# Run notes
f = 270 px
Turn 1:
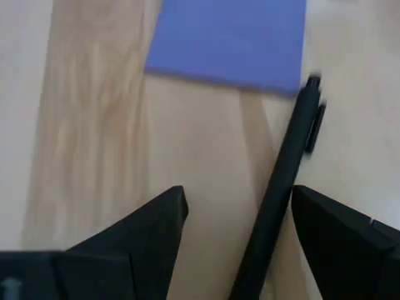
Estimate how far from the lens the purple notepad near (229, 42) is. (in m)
~0.135 m
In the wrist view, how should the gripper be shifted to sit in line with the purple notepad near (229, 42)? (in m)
0.003 m to the left, then 0.061 m up
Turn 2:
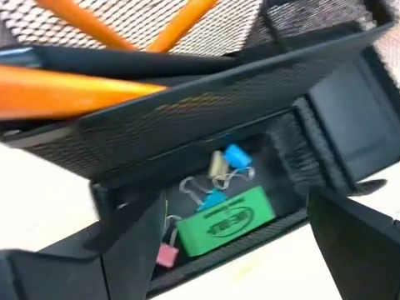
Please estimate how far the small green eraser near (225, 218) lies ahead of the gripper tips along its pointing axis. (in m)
~0.024 m
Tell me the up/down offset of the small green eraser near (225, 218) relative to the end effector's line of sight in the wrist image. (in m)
0.025 m down
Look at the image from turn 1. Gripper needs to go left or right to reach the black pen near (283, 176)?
right
